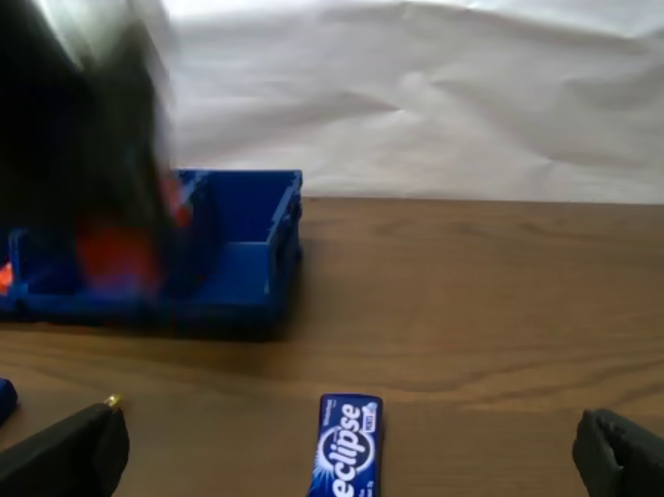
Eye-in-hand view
**Question:** what in-plane offset gets the end effector aligned with the blue pack at (347,468) in the wrist cam view
I need it in cm. Just the number. Count right and down as positive.
**Answer:** (-0.6, +13.5)

**Question:** From the tips of the fingers, how far forward along the approach axis is the blue pack at (347,468) in cm? Just the number.
**Answer:** 9.3

